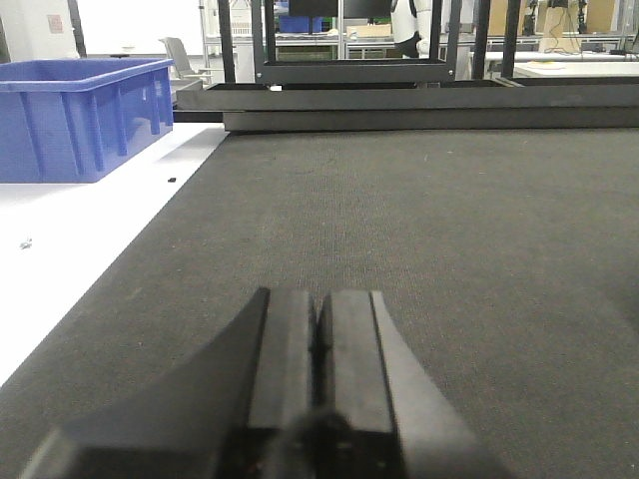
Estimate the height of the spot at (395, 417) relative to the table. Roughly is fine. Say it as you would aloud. One hundred fifty-eight millimetres.
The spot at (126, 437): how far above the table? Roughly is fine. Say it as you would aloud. One hundred sixty-six millimetres.
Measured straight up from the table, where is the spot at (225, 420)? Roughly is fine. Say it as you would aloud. One hundred sixty-four millimetres.
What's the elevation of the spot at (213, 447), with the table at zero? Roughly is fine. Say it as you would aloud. One hundred sixty-seven millimetres.
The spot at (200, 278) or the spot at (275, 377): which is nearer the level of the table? The spot at (200, 278).
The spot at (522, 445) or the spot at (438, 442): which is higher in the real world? The spot at (438, 442).
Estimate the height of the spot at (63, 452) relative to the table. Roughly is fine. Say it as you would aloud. One hundred sixty-nine millimetres.
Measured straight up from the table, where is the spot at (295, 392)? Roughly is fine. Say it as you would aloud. One hundred fifty-nine millimetres.
